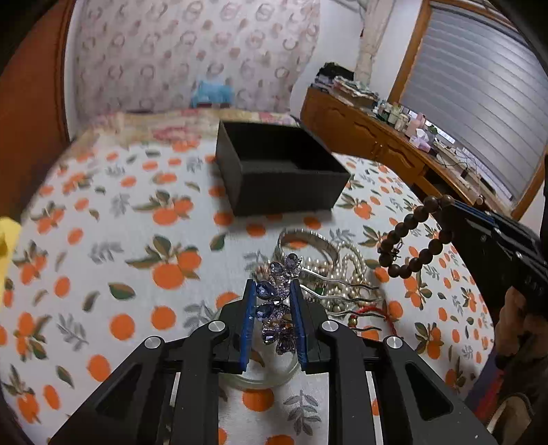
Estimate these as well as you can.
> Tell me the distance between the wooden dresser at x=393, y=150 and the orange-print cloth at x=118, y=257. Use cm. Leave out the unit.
155.5
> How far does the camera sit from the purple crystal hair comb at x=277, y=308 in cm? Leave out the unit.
11.5
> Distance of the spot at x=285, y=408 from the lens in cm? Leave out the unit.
10.2
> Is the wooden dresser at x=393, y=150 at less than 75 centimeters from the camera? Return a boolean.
false
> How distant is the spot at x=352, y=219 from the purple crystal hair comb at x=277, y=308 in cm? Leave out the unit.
19.0
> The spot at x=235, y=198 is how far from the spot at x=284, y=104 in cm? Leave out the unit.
215.6
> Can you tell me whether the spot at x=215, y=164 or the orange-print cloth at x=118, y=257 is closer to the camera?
orange-print cloth at x=118, y=257
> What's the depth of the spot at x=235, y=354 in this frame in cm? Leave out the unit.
6.6
